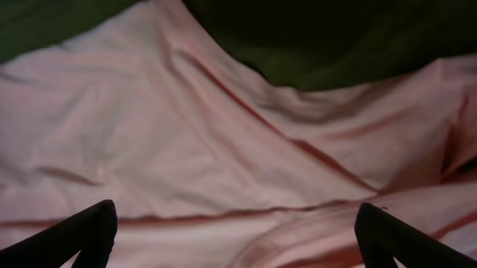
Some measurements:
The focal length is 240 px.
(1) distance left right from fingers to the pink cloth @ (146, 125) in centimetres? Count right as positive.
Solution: -9.4
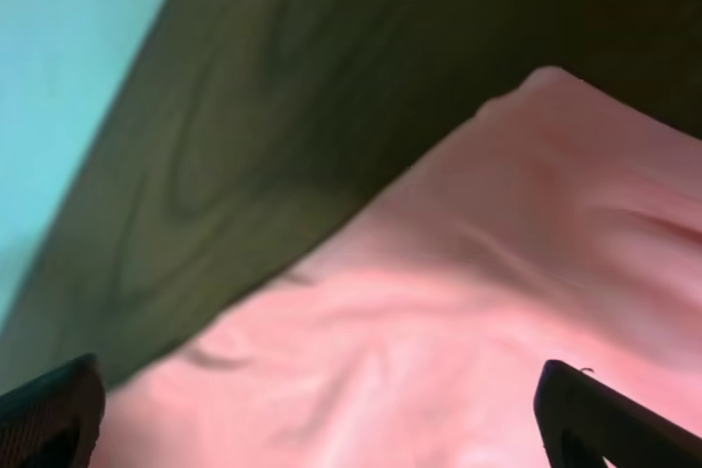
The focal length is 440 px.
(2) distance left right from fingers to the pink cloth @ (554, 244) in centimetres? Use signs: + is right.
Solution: +8.3
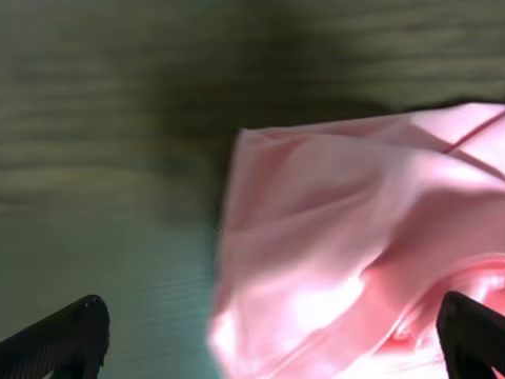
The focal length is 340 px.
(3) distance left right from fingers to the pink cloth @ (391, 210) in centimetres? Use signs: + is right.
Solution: +5.4
